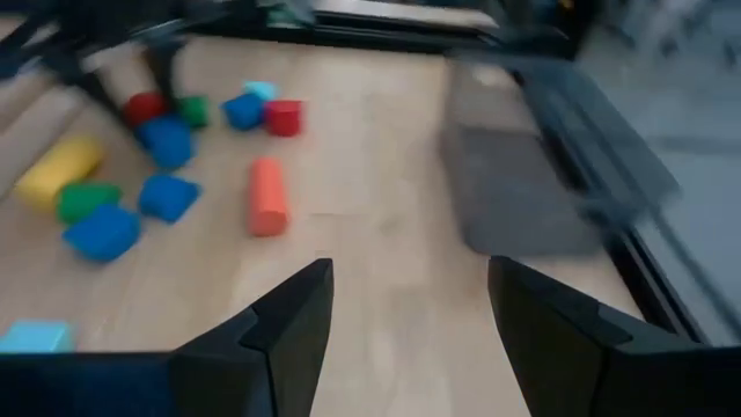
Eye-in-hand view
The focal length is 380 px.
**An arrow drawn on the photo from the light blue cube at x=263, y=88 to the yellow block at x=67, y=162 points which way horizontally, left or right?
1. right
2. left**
2

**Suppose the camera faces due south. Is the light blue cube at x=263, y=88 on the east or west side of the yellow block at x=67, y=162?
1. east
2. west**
2

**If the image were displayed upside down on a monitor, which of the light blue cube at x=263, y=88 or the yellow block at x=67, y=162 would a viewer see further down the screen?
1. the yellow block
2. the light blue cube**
2

